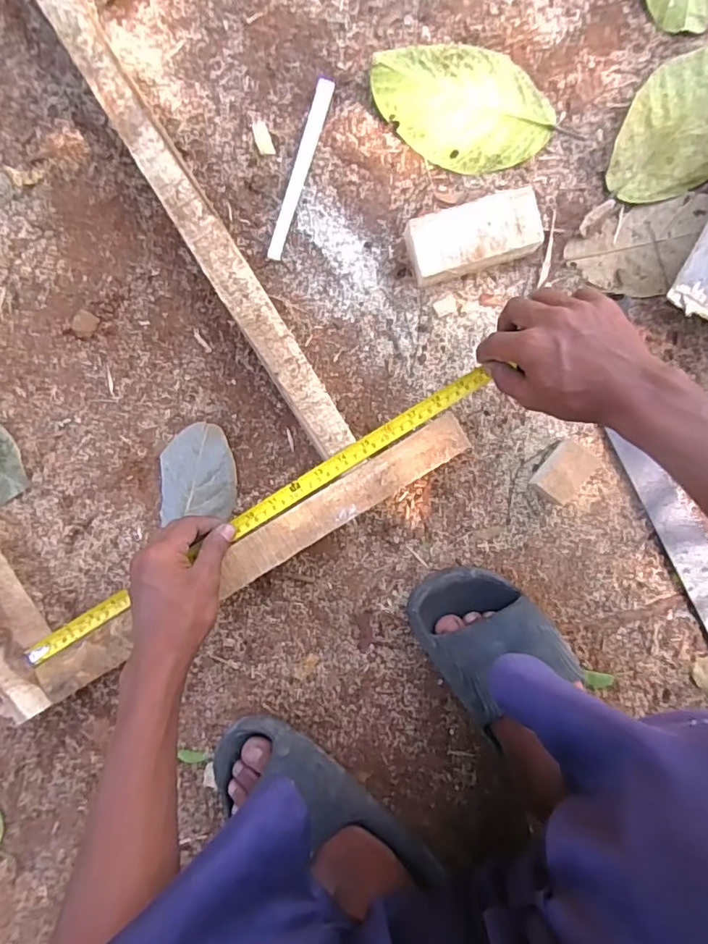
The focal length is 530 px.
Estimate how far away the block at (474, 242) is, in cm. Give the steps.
Edges: (408, 257), (540, 215)
Real span ≈ 13.6 cm
Apparent span = √((540 − 408)² + (257 − 215)²) = 139 px
Distance from the camera = focal length × real span ÷ apparent span = 530 × 13.6 ÷ 139 = 51.9 cm
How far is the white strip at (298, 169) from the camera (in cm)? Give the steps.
Edges: (328, 79), (274, 261)
Real span ≈ 19.2 cm
Apparent span = √((328 − 274)² + (261 − 79)²) = 190 px
Distance from the camera = focal length × real span ÷ apparent span = 530 × 19.2 ÷ 190 = 53.6 cm
